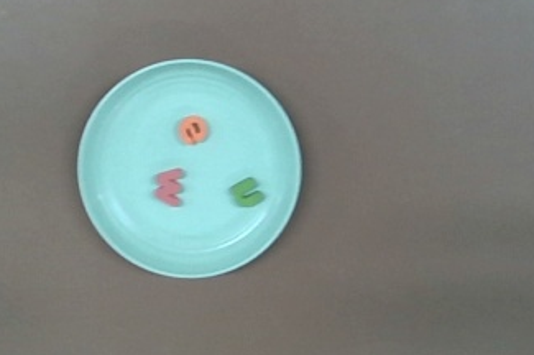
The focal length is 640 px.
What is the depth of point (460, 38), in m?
0.565
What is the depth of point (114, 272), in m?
0.611
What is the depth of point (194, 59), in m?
0.557
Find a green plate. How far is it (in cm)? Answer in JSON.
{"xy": [117, 207], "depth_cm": 59.3}
